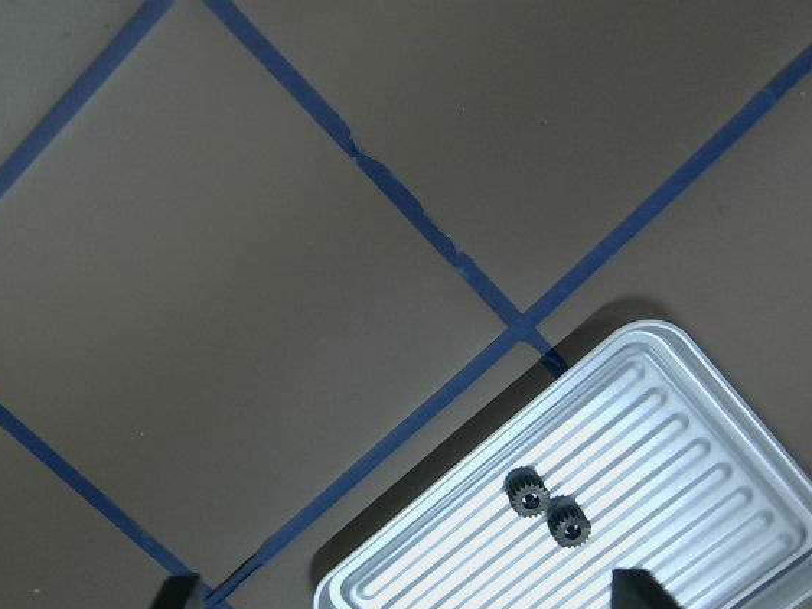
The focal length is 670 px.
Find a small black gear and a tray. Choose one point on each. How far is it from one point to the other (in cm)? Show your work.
Small black gear: at (528, 494), depth ≈ 36.6 cm
Tray: at (460, 598), depth ≈ 39.4 cm
Difference in the image plane ≈ 7.5 cm
Depth difference = 39.4 − 36.6 = 2.8 cm
Straight-line distance = √(difference in the image plane² + depth difference²) = √(7.5² + 2.8²) = 8.0 cm
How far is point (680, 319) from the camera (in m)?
0.353
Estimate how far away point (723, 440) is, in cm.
36.8
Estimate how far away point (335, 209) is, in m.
0.342
